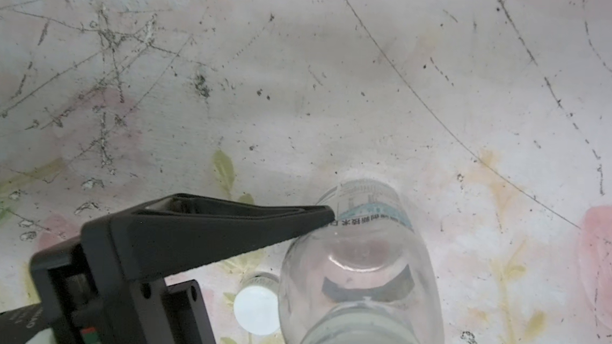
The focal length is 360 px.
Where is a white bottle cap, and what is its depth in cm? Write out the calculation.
Position in the image: (256, 304)
Edge pixels: (255, 275), (256, 335)
Span in pixels = sqrt((256 - 255)^2 + (335 - 275)^2) = 60 px
Physical span: about 4.3 cm
Distance from the camera = focal length * physical span / span in pixels = 360 * 4.3 / 60 = 25.8 cm
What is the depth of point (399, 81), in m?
0.23
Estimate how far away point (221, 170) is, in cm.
25.4
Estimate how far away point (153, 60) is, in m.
0.24
